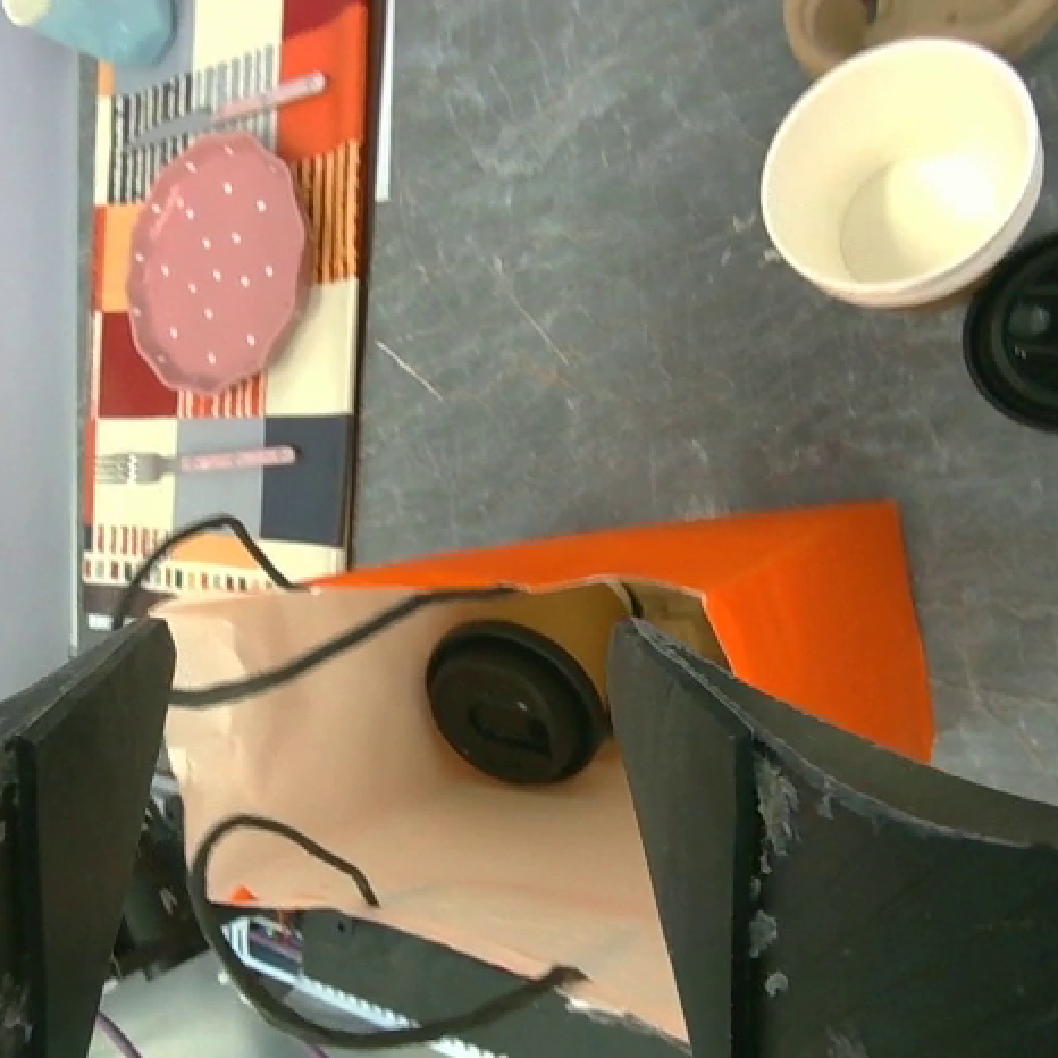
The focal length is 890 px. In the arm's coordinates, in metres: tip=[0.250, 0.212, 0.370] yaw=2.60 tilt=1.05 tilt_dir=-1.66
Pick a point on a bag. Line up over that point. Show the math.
Bag: pixel (387, 650)
Going straight down, the gripper lands at: (837, 573)
Gap right in the picture ≈ -0.157 m
Gap up in the picture ≈ -0.032 m
Picture right, in the arm's axes = (cos(yaw), sin(yaw)) = (cos(2.60), sin(2.60)) = (-0.857, 0.516)
Picture up, in the arm's axes = (-sin(yaw), cos(yaw)) = (-0.516, -0.857)
Move = gap right × picture right + gap up × picture up = -0.157 × (-0.857, 0.516) + (-0.032) × (-0.516, -0.857) = (0.151, -0.054) m
Goal = tip + move = (0.250, 0.212) + (0.151, -0.054) = (0.401, 0.158) m
Distance to move = √(0.151² + (-0.054)²) = 0.160 m
Lined up already (within 0.02 m)? 0.160 ≥ 0.02, so no
